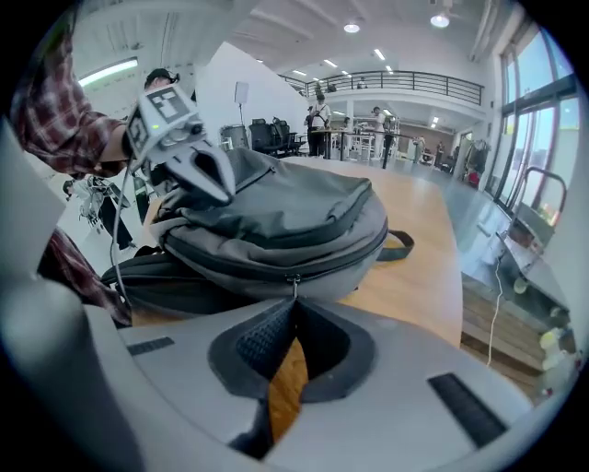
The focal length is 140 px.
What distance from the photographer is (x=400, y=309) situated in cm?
12.5

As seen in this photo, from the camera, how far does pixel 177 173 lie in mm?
142

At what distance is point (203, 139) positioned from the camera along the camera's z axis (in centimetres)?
17.5

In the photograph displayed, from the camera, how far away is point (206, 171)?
194 mm

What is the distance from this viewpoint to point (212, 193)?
0.18m

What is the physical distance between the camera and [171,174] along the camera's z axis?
0.15 m
